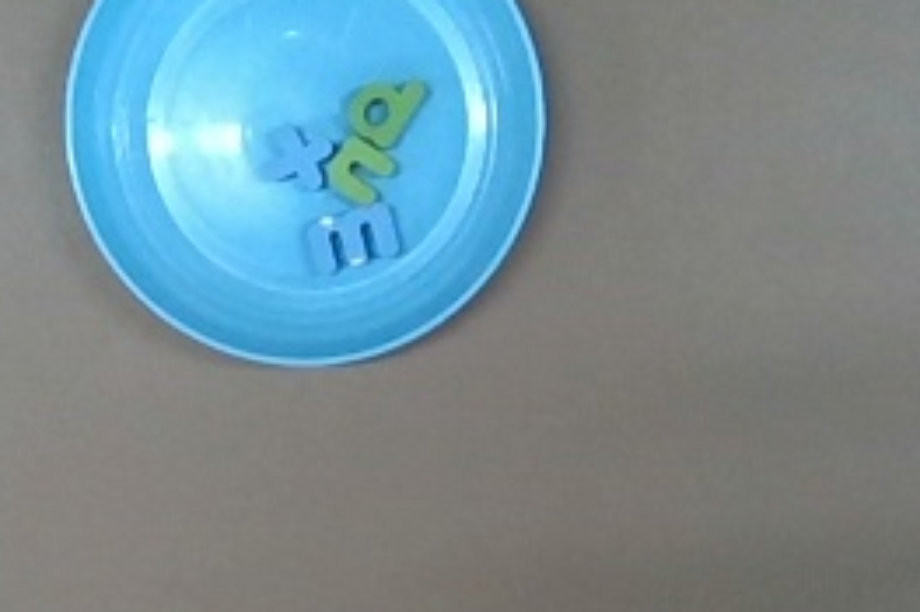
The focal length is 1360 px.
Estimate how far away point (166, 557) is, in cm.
61.8
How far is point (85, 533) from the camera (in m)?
0.62
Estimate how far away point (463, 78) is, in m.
0.57
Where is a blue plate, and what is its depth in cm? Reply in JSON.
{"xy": [306, 85], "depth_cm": 57.7}
